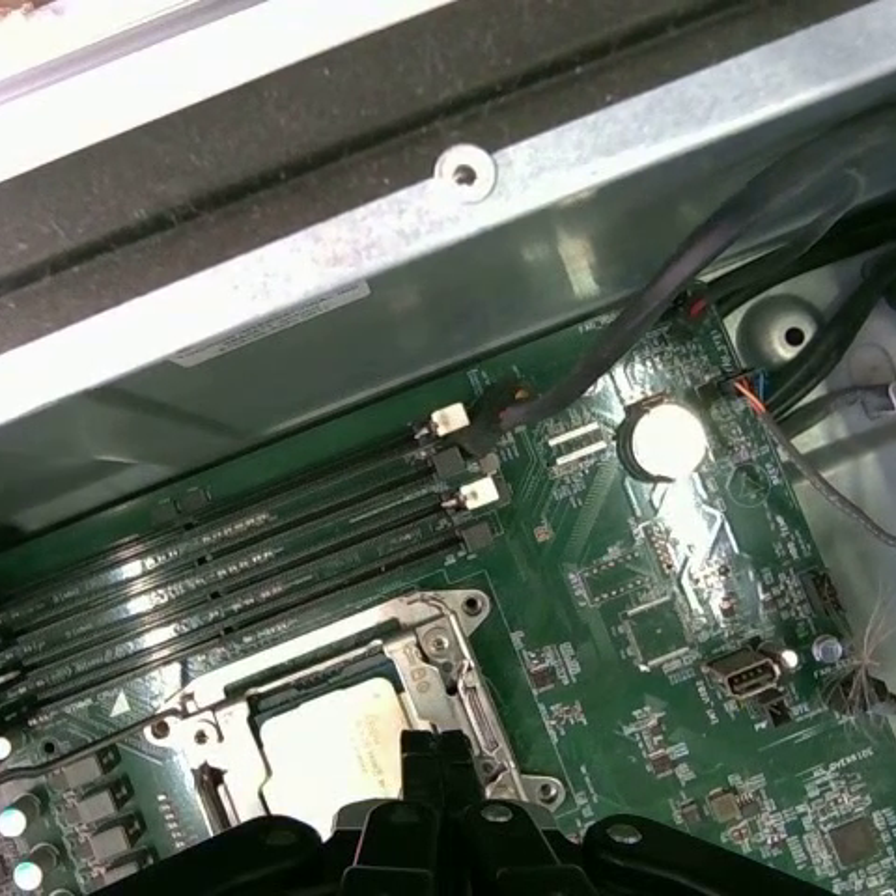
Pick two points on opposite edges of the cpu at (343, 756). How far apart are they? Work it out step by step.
Actual size ≈ 4.3 cm
Endpoints: (261, 794), (404, 729)
Apparent size = sqrt((404 - 261)^2 + (794 - 729)^2) = 157 px
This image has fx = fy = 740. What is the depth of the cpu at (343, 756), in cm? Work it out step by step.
Distance from the camera = focal length * actual size / apparent size = 740 * 4.3 / 157 = 20.3 cm
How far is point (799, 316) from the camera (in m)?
0.223
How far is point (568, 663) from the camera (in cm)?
20.5
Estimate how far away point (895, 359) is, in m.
0.225
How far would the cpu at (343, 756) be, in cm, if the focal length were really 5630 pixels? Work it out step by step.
Distance from the camera = focal length * actual size / apparent size = 5630 * 4.3 / 157 = 154.2 cm
